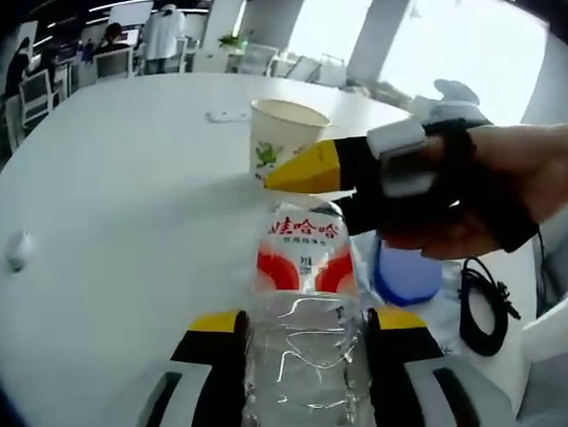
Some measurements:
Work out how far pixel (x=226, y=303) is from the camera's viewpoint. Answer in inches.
5.1 in

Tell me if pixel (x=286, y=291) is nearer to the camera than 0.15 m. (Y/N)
Y

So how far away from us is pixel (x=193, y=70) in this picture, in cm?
227.9 cm

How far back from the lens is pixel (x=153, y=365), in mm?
87 mm

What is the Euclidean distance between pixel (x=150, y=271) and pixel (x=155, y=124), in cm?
27.2 cm

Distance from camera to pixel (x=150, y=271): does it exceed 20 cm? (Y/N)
N

